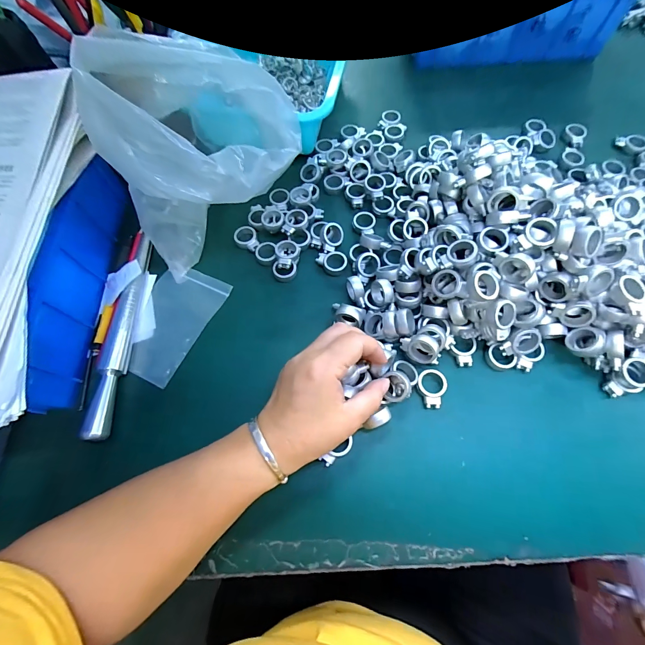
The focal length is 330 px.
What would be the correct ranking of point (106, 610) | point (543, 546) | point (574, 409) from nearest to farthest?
1. point (106, 610)
2. point (543, 546)
3. point (574, 409)

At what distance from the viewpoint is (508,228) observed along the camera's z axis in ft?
0.961

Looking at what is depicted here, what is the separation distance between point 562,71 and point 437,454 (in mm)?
582

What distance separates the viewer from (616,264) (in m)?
0.284

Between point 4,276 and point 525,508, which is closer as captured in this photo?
point 4,276

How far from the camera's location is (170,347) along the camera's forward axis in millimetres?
328

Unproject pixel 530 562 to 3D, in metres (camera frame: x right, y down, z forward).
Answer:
(0.159, 0.184, 0.249)

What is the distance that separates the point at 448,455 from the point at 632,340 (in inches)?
7.76

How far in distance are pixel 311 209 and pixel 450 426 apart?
27.5 centimetres

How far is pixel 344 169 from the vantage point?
40.4cm

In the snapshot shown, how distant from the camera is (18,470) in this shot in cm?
30.0

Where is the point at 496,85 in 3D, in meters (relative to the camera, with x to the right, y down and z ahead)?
(0.253, -0.343, 0.472)

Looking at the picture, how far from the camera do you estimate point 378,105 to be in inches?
18.45

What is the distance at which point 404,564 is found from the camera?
0.823ft

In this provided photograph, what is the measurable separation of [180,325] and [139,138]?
6.69 inches

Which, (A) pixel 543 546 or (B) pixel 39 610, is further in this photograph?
(A) pixel 543 546

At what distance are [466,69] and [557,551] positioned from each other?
0.609m

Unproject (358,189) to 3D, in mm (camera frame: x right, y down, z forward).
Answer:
(45, -164, 404)

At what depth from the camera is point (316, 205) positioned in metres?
0.393

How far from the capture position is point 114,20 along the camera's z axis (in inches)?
12.31

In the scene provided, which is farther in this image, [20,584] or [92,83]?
[92,83]

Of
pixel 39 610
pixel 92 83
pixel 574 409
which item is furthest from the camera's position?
pixel 574 409

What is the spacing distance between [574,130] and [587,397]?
0.349 m
